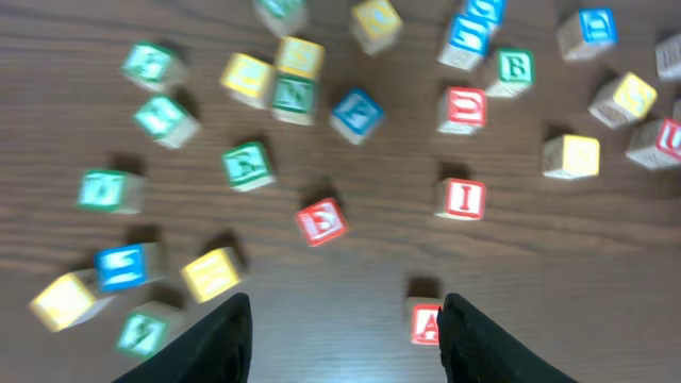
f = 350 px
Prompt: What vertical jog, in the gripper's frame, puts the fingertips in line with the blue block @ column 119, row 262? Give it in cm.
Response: 8.7 cm down

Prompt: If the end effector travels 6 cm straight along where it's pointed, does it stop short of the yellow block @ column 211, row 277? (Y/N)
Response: Y

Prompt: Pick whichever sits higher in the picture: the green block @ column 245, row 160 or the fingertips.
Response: the green block @ column 245, row 160

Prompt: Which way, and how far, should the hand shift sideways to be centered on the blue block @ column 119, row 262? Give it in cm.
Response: 16.6 cm left

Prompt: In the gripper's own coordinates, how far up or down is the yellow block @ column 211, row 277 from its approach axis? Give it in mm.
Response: 98 mm down

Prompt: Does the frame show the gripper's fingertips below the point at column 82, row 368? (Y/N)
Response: N

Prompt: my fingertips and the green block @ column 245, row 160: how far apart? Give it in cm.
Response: roughly 19.7 cm

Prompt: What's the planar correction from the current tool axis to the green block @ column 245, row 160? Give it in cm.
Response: 7.6 cm left / 2.4 cm down

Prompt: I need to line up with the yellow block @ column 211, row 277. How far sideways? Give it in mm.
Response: 98 mm left

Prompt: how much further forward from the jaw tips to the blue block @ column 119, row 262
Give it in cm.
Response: roughly 13.5 cm

